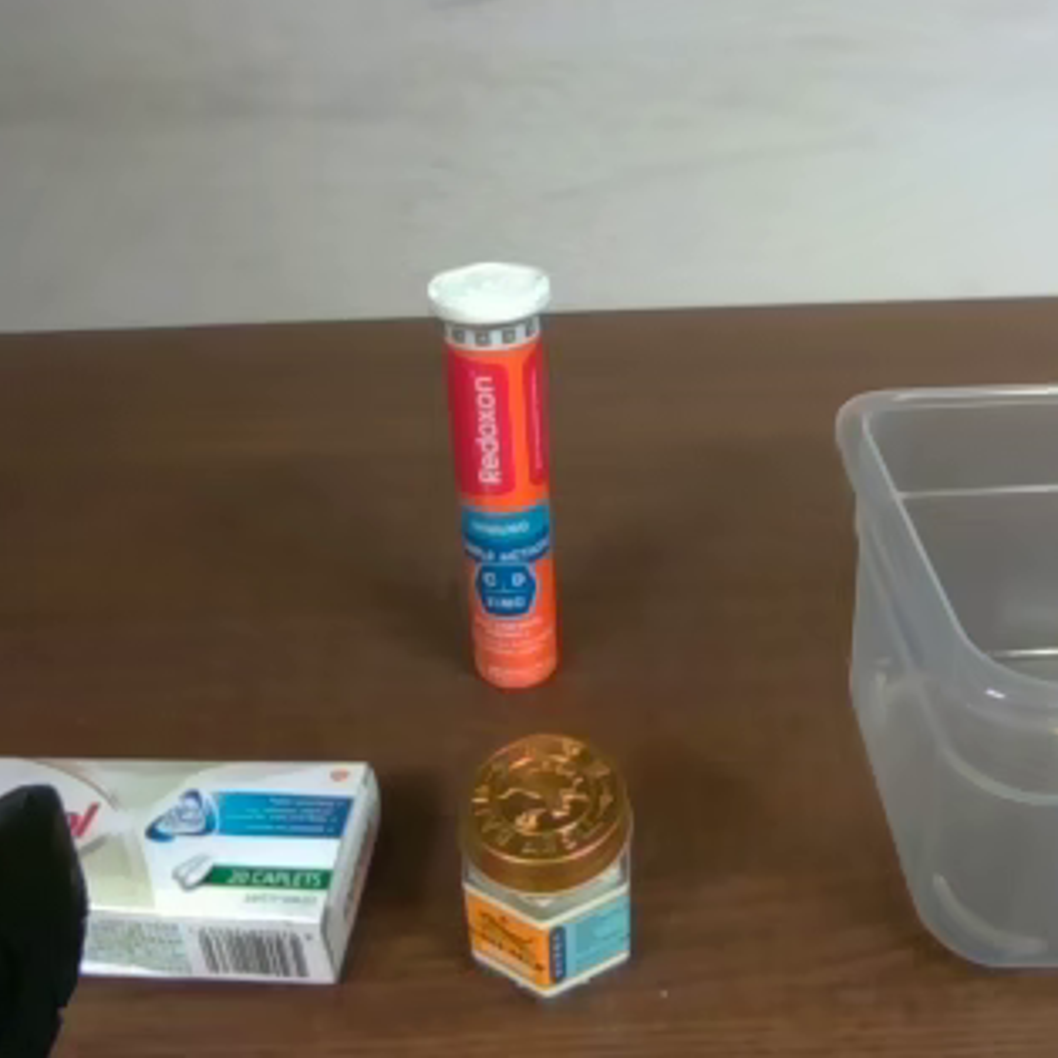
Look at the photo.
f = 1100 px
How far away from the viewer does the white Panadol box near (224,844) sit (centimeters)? It's roughly 26.7 cm from the lens.
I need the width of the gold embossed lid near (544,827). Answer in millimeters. Something like 37 mm.
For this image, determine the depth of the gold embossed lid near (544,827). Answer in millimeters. I'd estimate 245 mm.
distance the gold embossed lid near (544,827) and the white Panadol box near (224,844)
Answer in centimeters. The distance is about 8.4 cm.
